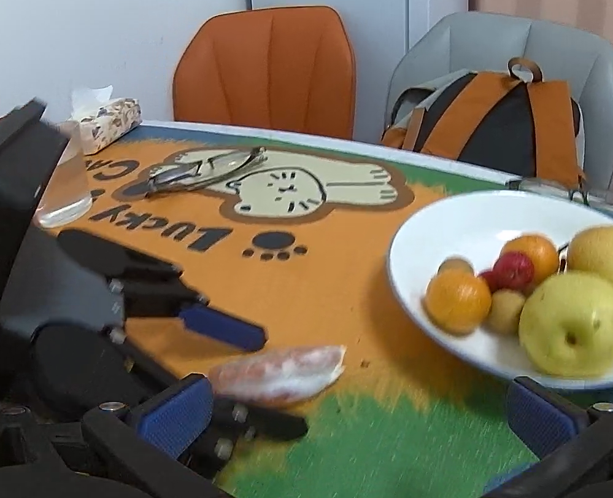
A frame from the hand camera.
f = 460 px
Please determine whether the surface at (x=505, y=204) is closer to the camera than the surface at (x=300, y=110). Yes or no? -> Yes.
Let me know the depth of the surface at (x=306, y=243). -> I'd say 37.8 cm.
Which has the larger depth value, the surface at (x=352, y=38) or the surface at (x=183, y=248)? -> The surface at (x=352, y=38) is farther.
What's the spatial distance between the surface at (x=300, y=110) and the surface at (x=306, y=243)? -> They're about 81.5 cm apart.
how far between the surface at (x=183, y=248) and the surface at (x=505, y=204) -> Roughly 27.1 cm in a straight line.
Judging from the image, how far is the surface at (x=356, y=107) from the surface at (x=352, y=38)? -> That's roughly 18.4 cm.
Is the surface at (x=356, y=107) further back in the scene than the surface at (x=585, y=402)? Yes or no? -> Yes.
